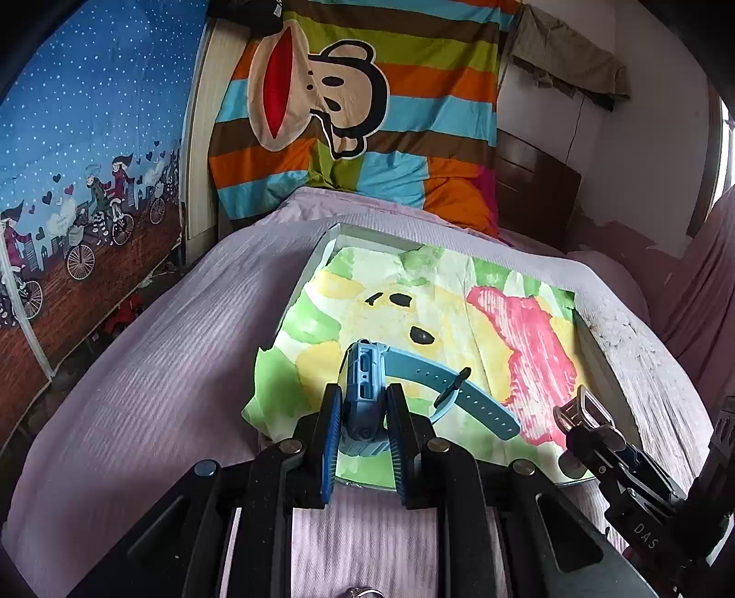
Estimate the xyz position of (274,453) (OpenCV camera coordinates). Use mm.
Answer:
(-26, 38, 73)

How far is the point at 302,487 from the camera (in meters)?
0.066

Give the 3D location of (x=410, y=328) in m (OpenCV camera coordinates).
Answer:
(0.041, 0.007, 0.242)

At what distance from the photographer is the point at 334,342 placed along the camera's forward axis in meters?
0.207

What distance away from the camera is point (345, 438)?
4.40 inches

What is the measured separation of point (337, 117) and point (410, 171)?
16.12 inches

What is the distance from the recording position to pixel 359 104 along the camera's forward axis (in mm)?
1005

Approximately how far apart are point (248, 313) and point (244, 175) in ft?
3.415

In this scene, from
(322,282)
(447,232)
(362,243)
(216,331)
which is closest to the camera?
(216,331)

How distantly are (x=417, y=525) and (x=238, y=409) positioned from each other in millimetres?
119

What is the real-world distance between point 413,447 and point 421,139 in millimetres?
1298

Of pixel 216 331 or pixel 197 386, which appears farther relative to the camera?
pixel 216 331

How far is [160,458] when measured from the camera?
0.324ft

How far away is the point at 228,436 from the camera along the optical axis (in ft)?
0.415

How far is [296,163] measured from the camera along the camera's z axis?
3.110 feet

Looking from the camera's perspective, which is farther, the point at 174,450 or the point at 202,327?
the point at 202,327

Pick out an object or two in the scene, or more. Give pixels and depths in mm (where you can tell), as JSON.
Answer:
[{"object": "blue curtain", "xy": [83, 138]}, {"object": "bed", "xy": [161, 368], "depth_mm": 139}, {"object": "shallow tray", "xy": [605, 376]}, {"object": "light blue watch", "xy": [365, 391], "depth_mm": 114}, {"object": "dark wooden headboard", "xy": [533, 189], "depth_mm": 1250}, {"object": "painted paper", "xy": [414, 295], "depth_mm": 277}]

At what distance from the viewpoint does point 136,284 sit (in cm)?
70.4
